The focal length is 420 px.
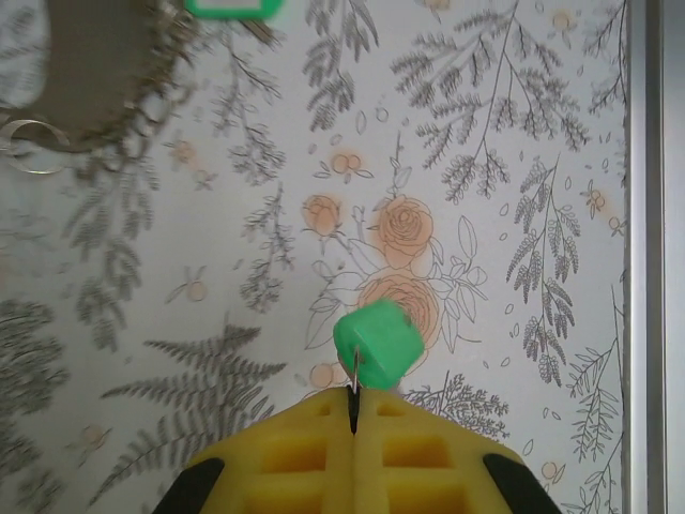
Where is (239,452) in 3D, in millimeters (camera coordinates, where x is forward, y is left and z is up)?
(66, 17, -31)

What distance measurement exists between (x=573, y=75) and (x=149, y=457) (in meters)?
0.273

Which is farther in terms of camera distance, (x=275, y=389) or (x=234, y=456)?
(x=275, y=389)

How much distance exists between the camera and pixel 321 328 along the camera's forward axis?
0.188m

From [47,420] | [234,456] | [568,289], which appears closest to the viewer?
[234,456]

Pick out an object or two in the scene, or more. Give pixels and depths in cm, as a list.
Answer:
- green key (378, 342): 9.9 cm
- table (515, 161): 20.6 cm

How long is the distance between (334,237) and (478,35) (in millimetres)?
128

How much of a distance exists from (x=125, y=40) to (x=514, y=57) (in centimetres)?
19.0

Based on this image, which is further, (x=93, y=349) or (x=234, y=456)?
(x=93, y=349)

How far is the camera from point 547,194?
20.6cm

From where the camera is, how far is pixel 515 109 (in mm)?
209

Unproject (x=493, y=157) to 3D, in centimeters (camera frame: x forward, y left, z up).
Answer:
(20.5, -7.3, 4.9)

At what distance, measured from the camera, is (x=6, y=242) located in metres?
0.179

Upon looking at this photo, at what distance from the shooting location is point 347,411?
0.079 metres

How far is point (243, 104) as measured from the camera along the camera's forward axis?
196mm

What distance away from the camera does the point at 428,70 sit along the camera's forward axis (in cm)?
20.7

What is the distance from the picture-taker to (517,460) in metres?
0.062

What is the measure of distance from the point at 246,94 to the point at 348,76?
0.163ft
